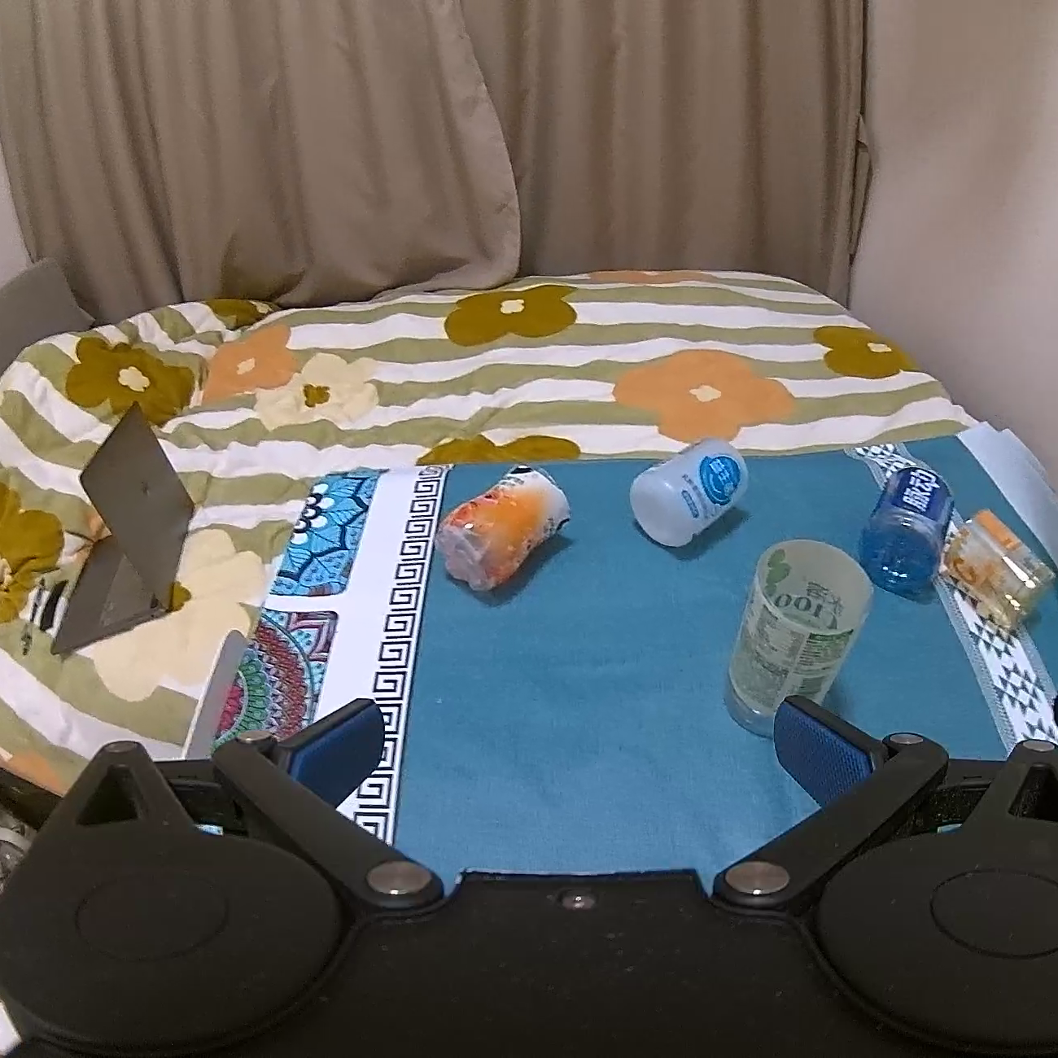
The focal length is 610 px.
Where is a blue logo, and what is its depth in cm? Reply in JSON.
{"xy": [689, 501], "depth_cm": 40.1}
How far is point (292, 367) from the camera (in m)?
1.033
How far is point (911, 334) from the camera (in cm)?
113.9
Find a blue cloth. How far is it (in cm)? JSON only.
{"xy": [592, 652], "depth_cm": 37.9}
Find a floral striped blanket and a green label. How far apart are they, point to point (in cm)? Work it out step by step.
Floral striped blanket: at (510, 367), depth: about 97.3 cm
Green label: at (795, 644), depth: about 27.1 cm
Offset across the image: about 42.7 cm
Depth offset = 97.3 - 27.1 = 70.2 cm
Straight-line distance = sqrt(offset across the image^2 + depth offset^2) = sqrt(42.7^2 + 70.2^2) = 82.2 cm
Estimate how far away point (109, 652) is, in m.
0.571
